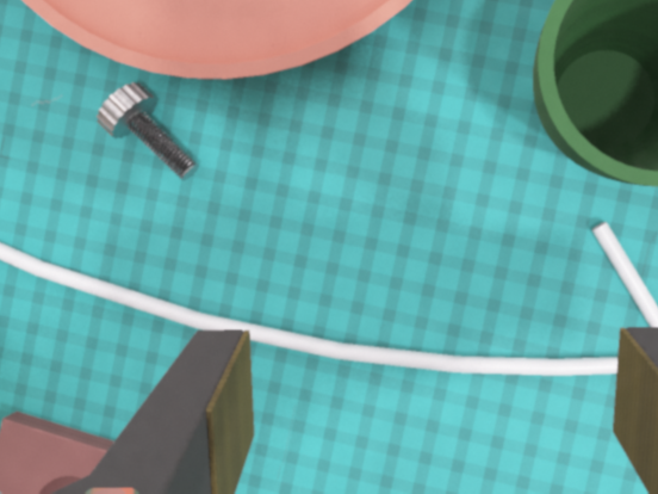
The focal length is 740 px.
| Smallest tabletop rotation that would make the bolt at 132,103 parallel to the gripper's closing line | 44 deg |
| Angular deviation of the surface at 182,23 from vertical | 68 deg |
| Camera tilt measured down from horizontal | 78 deg |
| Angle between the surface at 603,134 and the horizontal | 0 deg |
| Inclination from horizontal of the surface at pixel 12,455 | 0 deg |
